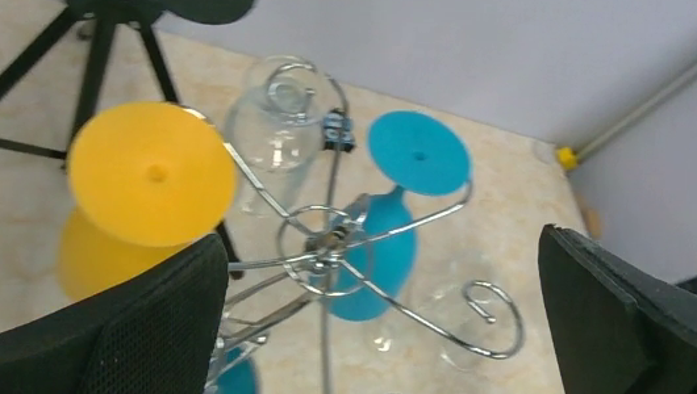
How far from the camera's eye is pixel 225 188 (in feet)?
0.951

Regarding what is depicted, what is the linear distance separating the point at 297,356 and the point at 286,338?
0.024m

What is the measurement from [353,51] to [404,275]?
485 millimetres

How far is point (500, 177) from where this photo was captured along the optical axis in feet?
3.149

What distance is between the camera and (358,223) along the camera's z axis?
31.3 centimetres

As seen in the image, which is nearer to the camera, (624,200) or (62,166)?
(62,166)

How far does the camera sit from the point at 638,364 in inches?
3.53

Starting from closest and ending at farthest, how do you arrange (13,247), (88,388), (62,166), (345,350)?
(88,388) → (13,247) → (62,166) → (345,350)

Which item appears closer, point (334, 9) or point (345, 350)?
point (345, 350)

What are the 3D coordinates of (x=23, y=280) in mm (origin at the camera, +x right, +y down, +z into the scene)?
(-299, 76, 548)

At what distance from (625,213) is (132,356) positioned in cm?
106.9

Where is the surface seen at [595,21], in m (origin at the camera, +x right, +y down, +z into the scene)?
(0.378, -0.269, 0.830)

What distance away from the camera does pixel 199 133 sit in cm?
29.5

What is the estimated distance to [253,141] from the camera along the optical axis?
0.370 meters

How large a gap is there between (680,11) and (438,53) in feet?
1.245

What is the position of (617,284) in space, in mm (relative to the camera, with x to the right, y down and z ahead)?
(49, 16, 101)

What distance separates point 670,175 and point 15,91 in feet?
3.190

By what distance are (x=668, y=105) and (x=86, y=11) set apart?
0.937m

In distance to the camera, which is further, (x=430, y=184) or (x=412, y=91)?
(x=412, y=91)

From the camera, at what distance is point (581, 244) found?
0.125 m

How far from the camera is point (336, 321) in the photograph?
0.677 m

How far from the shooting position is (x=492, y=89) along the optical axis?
94.6 centimetres

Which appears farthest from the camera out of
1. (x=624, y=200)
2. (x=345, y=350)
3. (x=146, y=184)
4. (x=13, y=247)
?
(x=624, y=200)
